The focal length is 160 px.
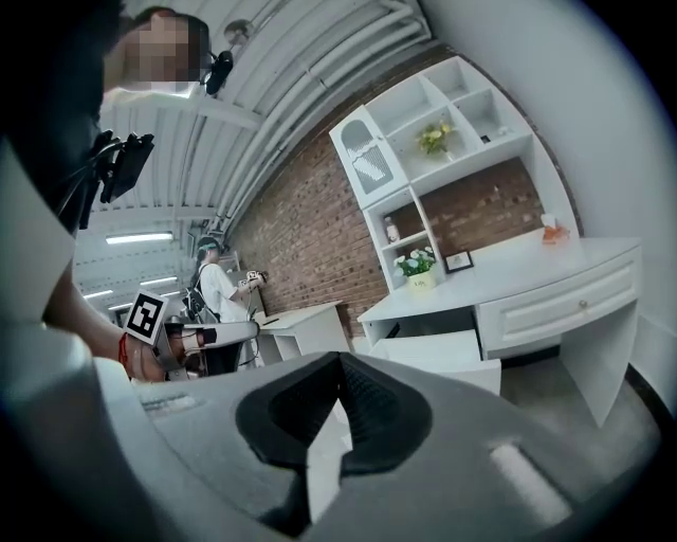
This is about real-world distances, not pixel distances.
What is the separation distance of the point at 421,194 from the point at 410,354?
0.887 m

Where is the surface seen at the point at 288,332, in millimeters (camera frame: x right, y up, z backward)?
(-343, -419, -1022)

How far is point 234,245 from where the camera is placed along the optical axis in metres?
2.879

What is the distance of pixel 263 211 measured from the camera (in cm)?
205.6

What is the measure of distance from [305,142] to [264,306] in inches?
91.72

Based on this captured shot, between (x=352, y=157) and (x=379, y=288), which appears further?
(x=379, y=288)

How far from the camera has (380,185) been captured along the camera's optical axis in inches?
30.87

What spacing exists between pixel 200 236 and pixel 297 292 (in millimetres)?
2711

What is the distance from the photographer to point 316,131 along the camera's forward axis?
1.363 m

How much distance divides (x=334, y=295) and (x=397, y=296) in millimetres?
865

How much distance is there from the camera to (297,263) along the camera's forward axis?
1.755 meters

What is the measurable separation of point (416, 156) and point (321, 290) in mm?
1378

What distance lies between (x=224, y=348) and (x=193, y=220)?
12.251ft

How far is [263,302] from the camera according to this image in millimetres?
2383

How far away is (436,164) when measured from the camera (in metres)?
0.758

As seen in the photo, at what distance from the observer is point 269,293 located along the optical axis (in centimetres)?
223.2

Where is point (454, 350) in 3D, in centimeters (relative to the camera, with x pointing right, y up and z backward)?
(35.6, -24.5, -39.9)

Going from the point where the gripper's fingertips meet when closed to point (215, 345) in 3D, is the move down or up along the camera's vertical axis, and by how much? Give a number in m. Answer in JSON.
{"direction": "down", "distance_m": 0.049}

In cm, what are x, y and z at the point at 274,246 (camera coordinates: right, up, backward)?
(-83.5, 33.0, -198.1)

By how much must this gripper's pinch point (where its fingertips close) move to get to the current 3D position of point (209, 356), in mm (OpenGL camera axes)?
(-200, -84, -91)

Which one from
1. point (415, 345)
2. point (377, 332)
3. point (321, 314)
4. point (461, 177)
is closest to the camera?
point (415, 345)

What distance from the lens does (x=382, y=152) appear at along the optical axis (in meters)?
0.740

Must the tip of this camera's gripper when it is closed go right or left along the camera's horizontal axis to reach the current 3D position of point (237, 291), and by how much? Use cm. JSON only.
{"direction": "left", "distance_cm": 72.8}

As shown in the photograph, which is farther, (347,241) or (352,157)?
(347,241)

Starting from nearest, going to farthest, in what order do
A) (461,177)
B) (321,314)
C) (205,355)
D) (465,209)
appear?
(205,355) < (461,177) < (465,209) < (321,314)

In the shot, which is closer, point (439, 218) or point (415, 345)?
point (415, 345)

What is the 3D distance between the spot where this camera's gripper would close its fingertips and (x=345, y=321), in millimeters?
1426
